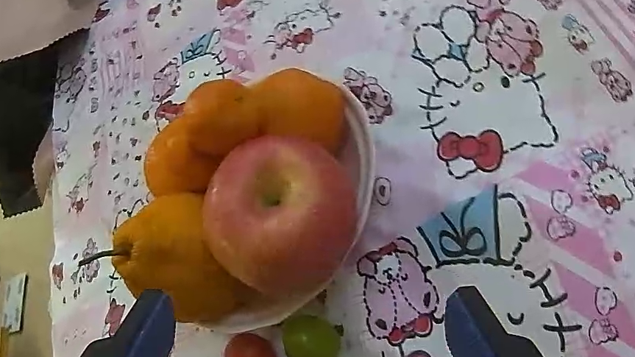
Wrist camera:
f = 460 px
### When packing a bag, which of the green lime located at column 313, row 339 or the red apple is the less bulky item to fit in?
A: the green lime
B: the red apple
A

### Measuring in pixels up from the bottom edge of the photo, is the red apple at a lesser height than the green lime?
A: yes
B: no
B

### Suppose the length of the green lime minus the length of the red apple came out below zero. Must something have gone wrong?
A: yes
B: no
B

